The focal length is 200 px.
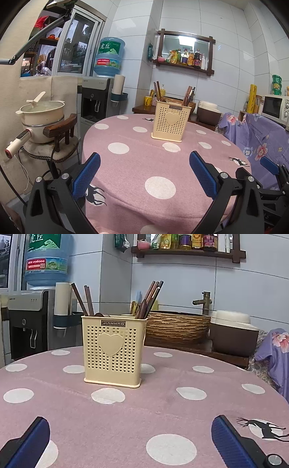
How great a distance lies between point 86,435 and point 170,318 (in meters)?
0.743

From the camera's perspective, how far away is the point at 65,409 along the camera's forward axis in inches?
13.03

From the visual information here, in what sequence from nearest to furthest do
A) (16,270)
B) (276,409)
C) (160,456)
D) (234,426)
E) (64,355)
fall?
1. (160,456)
2. (234,426)
3. (276,409)
4. (64,355)
5. (16,270)

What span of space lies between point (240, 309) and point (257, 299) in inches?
5.30

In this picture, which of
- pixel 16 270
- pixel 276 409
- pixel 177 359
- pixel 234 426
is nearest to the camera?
pixel 234 426

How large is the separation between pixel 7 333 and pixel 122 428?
1.080 meters

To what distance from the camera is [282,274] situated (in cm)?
102.6

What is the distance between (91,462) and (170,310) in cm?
123.2

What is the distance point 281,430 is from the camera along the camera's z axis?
28.7cm

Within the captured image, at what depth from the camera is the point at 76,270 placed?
3.569ft

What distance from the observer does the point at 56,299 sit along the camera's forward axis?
90.8 centimetres

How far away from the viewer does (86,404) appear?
1.169 ft

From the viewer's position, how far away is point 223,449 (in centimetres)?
9.6

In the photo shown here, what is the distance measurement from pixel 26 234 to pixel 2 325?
618mm

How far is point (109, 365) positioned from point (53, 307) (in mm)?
672

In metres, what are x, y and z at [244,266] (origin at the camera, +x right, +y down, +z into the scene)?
(0.647, -0.548, 1.116)

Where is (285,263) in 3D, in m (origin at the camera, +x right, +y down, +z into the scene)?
(0.931, -0.578, 1.000)

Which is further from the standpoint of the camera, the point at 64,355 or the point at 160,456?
the point at 64,355

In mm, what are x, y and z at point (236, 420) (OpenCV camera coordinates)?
(172, 125, 332)

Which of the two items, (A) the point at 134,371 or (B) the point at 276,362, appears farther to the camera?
(B) the point at 276,362

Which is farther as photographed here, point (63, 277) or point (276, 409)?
point (63, 277)

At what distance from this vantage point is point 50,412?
0.312 meters

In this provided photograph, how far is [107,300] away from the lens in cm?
114.4
